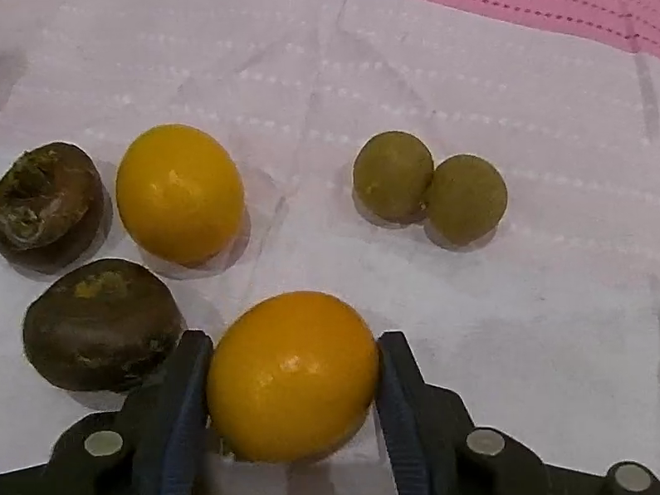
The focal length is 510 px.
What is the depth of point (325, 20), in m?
0.212
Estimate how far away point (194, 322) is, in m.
0.139
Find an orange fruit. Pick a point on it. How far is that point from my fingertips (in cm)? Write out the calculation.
Where the fingertips would meet: pixel (295, 356), depth: about 12.9 cm
Orange fruit: pixel (291, 375), depth: about 9.4 cm
Ahead = object depth - fingertip depth = 9.4 - 12.9 = -3.5 cm
Right of the fingertips: about -0.1 cm
Down from the fingertips: about -0.6 cm
Distance = sqrt(ahead^2 + right^2 + down^2) = sqrt((-3.5)^2 + (-0.1)^2 + (-0.6)^2) = 3.6 cm
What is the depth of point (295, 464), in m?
0.116
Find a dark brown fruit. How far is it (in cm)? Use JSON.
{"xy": [102, 323], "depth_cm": 11.2}
